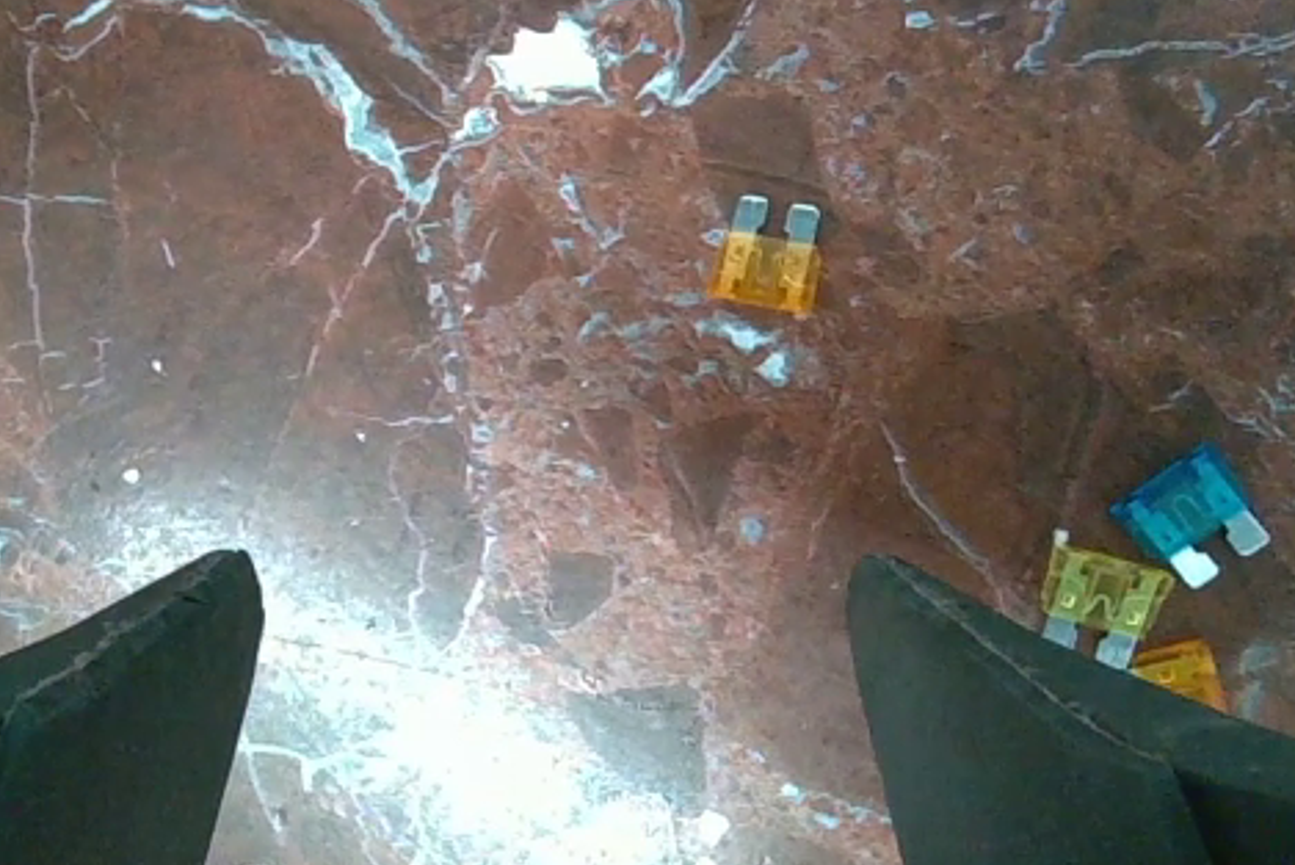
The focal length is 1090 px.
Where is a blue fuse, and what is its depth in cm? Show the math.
Pixel: (1194, 501)
Endpoints: (1148, 552), (1243, 489)
Apparent size = √((1243 − 1148)² + (552 − 489)²) = 114 px
Real size ≈ 1.8 cm
Depth = focal length × real size ÷ apparent size = 1090 × 1.8 ÷ 114 = 17.2 cm
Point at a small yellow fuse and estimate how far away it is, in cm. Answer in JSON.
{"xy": [1094, 590], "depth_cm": 18.3}
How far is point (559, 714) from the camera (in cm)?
21.2
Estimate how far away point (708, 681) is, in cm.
20.4
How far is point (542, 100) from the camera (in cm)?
20.1
